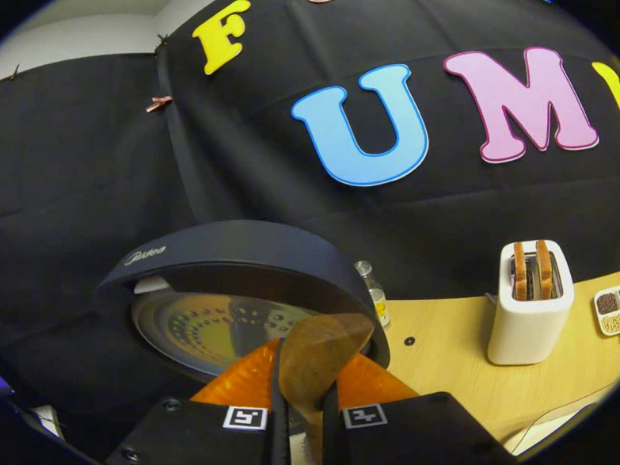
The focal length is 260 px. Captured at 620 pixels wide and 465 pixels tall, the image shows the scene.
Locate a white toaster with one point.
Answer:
(529, 315)

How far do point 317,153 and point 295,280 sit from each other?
63.6 centimetres

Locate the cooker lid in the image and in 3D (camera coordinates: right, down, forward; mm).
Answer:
[236, 268], at (-33, 18, 109)

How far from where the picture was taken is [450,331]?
467 mm

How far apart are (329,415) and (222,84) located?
0.99 metres

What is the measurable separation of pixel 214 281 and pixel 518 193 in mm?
629

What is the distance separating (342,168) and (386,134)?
16.0 cm

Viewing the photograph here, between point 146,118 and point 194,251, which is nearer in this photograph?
point 194,251

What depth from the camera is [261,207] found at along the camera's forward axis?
2.725 feet

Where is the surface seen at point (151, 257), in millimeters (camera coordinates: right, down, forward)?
(-86, 16, 119)

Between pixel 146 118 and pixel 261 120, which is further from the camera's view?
pixel 146 118

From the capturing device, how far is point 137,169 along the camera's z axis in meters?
0.82

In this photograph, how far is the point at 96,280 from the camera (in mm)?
628

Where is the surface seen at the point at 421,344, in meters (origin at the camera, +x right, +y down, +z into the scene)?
(0.248, 0.283, 0.472)

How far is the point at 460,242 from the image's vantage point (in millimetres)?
568

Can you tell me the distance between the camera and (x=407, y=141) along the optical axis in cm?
54.4

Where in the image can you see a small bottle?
(376, 301)

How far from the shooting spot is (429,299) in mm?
595

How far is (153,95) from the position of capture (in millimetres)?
835

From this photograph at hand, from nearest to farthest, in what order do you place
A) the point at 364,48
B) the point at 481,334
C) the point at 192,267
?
the point at 192,267 < the point at 481,334 < the point at 364,48
